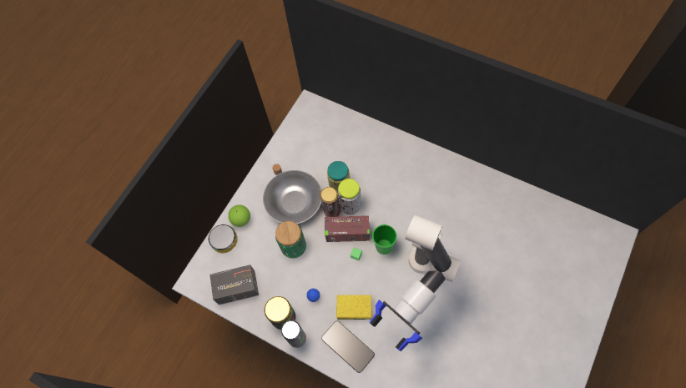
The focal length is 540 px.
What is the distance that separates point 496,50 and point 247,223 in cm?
171.4

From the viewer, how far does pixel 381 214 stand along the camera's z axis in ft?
5.567

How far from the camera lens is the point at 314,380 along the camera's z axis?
6.957 feet

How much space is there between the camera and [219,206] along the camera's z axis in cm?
225.2

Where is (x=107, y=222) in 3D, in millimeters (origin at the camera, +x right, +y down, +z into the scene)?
(-708, 85, 1615)

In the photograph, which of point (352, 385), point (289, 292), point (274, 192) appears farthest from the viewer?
point (274, 192)

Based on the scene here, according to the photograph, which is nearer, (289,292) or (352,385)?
(352,385)

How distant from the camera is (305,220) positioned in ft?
5.420

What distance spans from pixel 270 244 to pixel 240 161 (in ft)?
2.255

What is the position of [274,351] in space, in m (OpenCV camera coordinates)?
(-0.279, 0.638, 2.174)

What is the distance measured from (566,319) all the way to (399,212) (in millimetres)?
571

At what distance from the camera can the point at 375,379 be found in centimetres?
149.2

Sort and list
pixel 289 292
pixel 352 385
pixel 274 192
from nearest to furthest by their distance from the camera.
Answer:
pixel 352 385 → pixel 289 292 → pixel 274 192

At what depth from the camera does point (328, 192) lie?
1.590 m

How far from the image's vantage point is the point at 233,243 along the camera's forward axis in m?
1.649

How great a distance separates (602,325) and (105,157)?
7.337 feet

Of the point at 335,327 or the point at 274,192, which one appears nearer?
the point at 335,327

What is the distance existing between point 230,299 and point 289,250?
0.742ft

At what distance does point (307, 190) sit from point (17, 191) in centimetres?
164.4

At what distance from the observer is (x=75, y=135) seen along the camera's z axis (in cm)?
266.0

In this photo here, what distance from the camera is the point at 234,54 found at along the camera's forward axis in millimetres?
1868

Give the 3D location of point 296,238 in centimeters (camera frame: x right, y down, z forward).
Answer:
(-13.3, 12.7, 154.8)
